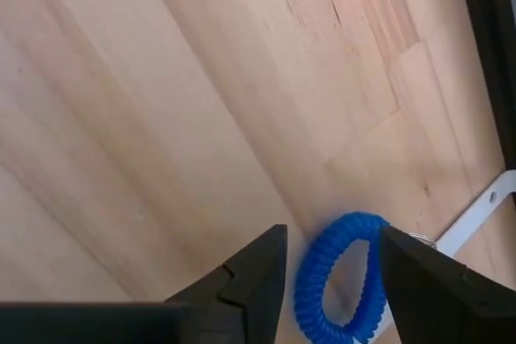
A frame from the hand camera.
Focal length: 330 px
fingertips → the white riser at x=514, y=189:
133 millimeters.
